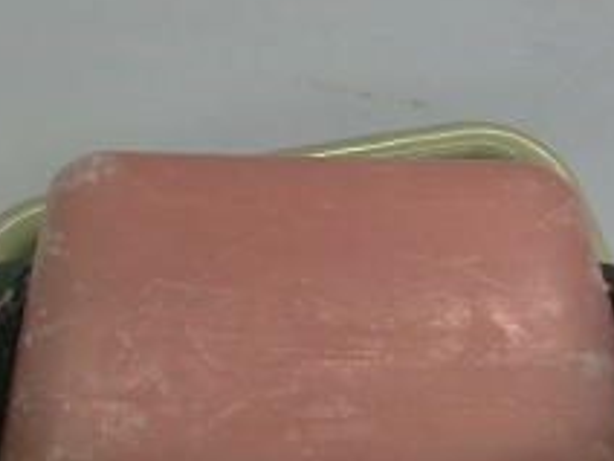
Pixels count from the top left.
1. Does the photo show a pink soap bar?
yes
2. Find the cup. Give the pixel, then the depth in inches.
The camera can't see the cup from here.
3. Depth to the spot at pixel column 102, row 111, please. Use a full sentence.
The camera sees the spot at pixel column 102, row 111 at a depth of 6.3 in.
